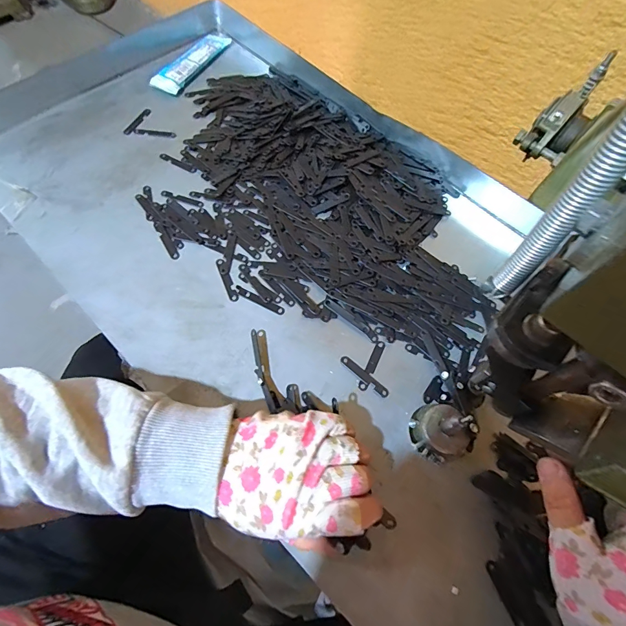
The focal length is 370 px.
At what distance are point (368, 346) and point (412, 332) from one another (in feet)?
0.151

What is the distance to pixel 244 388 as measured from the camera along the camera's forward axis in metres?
0.326

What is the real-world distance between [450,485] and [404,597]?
0.285ft

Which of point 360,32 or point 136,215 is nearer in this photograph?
point 136,215

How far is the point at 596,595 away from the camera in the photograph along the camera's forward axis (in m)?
0.203

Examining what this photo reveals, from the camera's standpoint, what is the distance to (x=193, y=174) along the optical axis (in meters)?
0.434

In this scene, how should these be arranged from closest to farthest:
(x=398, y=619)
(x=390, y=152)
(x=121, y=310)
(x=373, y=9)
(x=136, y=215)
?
(x=398, y=619), (x=121, y=310), (x=136, y=215), (x=390, y=152), (x=373, y=9)

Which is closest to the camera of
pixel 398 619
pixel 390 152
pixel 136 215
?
pixel 398 619

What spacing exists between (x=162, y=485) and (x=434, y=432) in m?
0.210

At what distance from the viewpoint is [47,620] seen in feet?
0.743

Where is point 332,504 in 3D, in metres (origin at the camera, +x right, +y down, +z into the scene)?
(0.012, 0.122, 0.234)

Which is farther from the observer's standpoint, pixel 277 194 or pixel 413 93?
pixel 413 93

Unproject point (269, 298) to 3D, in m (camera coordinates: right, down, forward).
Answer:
(-0.043, -0.014, 0.364)

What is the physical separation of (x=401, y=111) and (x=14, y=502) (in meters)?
1.460

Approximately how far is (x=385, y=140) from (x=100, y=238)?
34.8cm

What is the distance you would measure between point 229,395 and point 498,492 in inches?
9.34

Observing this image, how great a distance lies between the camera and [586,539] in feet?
0.708

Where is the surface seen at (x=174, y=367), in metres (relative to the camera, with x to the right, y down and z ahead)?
(-0.124, 0.049, 0.330)

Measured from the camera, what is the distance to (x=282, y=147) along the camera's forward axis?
44.3 centimetres

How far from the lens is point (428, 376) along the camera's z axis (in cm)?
34.2

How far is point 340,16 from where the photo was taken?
1.229m

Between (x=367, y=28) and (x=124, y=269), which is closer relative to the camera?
(x=124, y=269)

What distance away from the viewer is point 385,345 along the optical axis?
1.156ft
